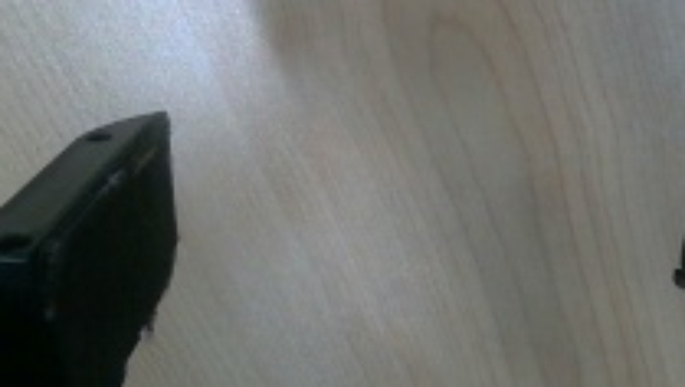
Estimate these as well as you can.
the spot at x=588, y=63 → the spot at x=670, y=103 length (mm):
20
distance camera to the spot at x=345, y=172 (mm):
153
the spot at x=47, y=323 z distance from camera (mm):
68
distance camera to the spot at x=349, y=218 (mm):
158
